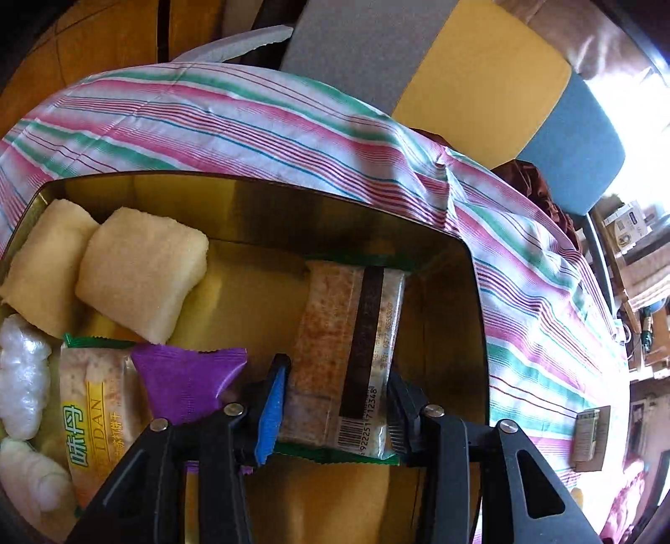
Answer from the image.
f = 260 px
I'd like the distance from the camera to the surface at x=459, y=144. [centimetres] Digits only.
60

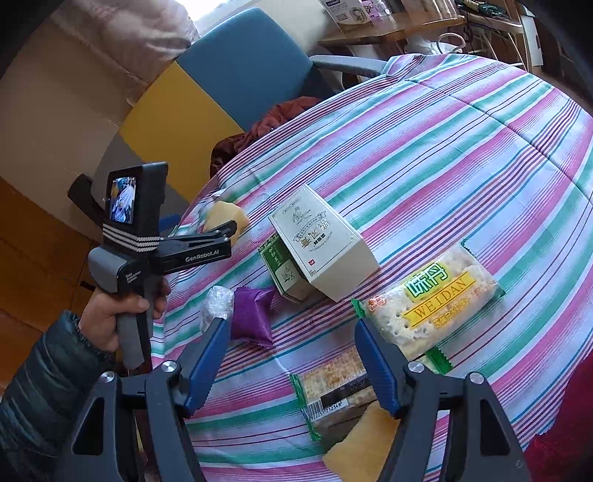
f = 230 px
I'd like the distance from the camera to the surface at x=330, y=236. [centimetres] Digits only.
17

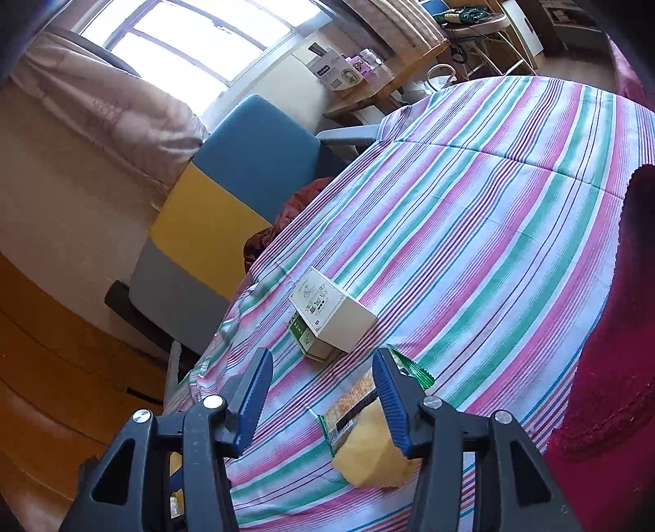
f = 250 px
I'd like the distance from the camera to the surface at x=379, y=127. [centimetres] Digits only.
52

